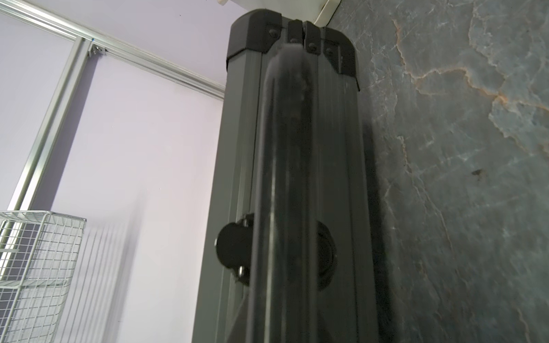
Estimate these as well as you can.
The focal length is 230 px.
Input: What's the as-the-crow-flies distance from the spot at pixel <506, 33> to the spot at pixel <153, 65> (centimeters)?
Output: 76.5 cm
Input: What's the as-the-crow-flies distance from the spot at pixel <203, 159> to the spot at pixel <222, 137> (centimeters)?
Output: 60.6 cm
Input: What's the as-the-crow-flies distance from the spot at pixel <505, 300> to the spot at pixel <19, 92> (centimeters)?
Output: 83.3 cm
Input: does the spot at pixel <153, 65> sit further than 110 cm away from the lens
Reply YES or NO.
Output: NO
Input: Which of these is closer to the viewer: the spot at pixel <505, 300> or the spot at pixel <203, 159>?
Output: the spot at pixel <505, 300>
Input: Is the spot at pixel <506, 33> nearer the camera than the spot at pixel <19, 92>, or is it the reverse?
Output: the spot at pixel <506, 33>
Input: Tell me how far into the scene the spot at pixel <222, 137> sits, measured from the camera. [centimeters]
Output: 14.1 cm
